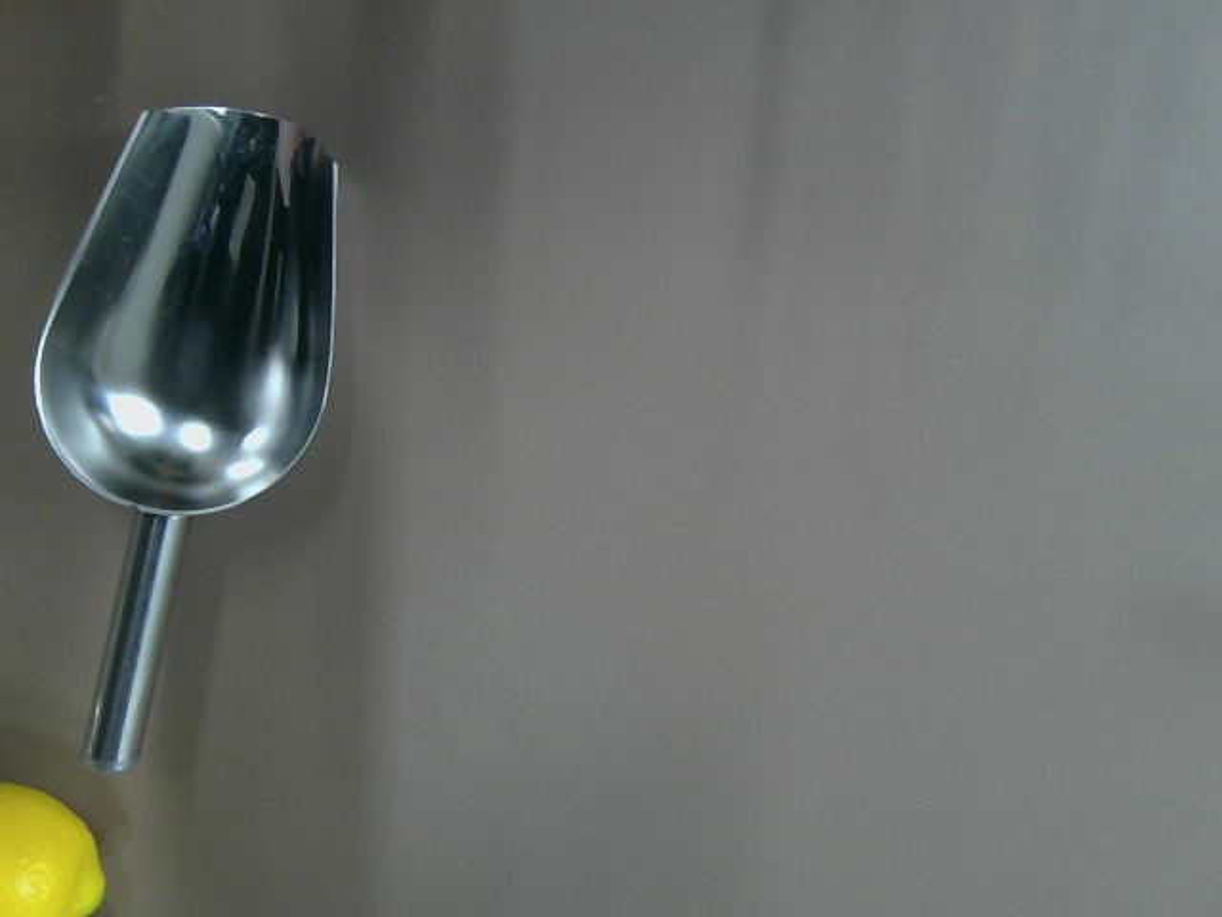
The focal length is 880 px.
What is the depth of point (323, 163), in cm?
32.3
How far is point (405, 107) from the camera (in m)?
0.331
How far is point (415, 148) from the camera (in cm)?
33.4
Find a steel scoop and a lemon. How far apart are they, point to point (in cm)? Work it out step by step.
Steel scoop: pixel (191, 314), depth ≈ 31.7 cm
Lemon: pixel (37, 872), depth ≈ 33.0 cm
Offset across the image ≈ 21.8 cm
Depth offset = 33.0 − 31.7 = 1.3 cm
Total distance = √(offset across the image² + depth offset²) = √(21.8² + 1.3²) = 21.8 cm
